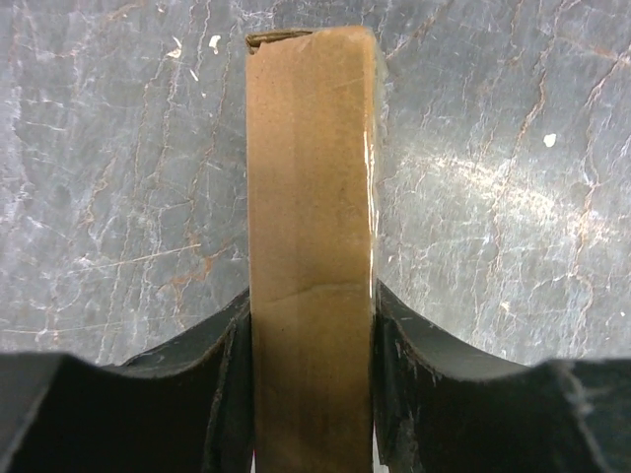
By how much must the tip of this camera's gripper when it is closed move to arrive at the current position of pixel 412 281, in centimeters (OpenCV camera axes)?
(5.7, 0.7, 8.2)

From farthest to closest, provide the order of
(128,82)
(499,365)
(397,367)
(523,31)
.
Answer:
1. (128,82)
2. (523,31)
3. (397,367)
4. (499,365)

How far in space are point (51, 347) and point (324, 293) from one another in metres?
0.246

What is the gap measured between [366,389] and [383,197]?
14.5cm

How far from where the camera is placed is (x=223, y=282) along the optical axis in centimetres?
24.1

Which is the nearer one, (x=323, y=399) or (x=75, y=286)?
(x=323, y=399)

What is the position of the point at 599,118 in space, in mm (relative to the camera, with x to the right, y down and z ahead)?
(155, -66, 214)

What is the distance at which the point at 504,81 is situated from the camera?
0.709 feet

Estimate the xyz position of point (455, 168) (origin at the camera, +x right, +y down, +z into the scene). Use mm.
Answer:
(77, -40, 223)

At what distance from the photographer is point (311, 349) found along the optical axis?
10.2 centimetres

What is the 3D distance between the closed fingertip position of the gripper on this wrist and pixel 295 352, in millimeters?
48

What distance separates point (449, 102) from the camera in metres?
0.220

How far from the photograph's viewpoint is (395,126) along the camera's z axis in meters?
0.224

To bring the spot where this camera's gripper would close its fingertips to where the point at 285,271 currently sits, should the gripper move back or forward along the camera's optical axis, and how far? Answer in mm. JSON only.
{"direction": "back", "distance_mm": 48}

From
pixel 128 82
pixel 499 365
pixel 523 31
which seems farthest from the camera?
pixel 128 82

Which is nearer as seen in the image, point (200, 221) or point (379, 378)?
point (379, 378)

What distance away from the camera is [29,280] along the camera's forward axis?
0.830 feet

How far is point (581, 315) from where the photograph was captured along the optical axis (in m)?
0.224

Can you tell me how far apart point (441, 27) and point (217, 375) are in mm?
221

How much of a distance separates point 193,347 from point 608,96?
249 millimetres

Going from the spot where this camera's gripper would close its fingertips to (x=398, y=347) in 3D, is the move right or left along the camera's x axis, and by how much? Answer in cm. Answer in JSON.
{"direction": "right", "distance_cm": 2.0}

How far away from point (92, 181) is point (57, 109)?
0.163 ft

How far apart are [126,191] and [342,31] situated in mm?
196

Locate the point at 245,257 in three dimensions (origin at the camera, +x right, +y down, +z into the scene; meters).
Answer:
(-0.047, 0.013, 0.239)

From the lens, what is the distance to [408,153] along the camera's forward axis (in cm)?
22.4

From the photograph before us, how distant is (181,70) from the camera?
0.231 m
